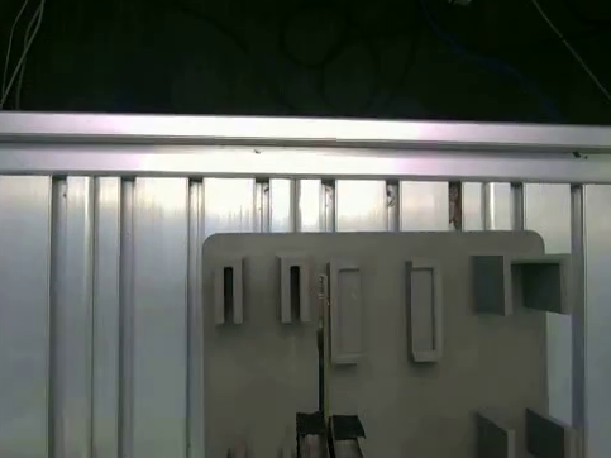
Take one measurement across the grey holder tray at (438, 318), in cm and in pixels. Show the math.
Real span ≈ 20.6 cm
Opposite edges: (203, 364), (545, 361)
Span in pixels = √((545 - 203)² + (364 - 361)²) = 342 px
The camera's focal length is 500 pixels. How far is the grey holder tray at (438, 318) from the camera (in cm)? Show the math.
Distance from the camera = focal length × real span / span in pixels = 500 × 20.6 / 342 = 30.1 cm
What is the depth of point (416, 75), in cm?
116.2
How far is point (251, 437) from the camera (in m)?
0.290
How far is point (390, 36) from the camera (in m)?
1.159
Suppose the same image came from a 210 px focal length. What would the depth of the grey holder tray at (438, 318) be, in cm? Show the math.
Distance from the camera = focal length × real span / span in pixels = 210 × 20.6 / 342 = 12.6 cm
